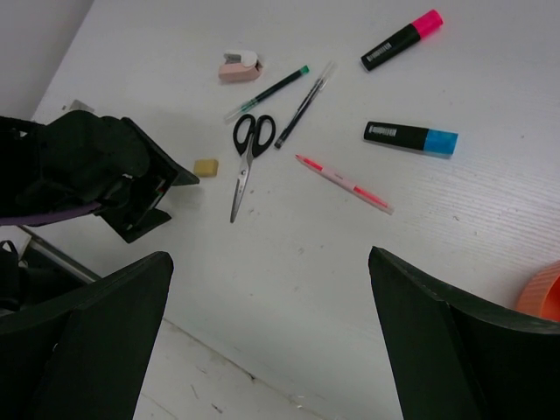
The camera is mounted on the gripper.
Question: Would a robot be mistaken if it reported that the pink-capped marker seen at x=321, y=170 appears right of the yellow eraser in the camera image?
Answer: no

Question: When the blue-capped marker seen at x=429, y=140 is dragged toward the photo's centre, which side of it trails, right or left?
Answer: right

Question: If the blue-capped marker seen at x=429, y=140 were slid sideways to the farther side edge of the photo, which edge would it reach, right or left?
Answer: left

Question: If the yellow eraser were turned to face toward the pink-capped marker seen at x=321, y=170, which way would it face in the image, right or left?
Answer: right

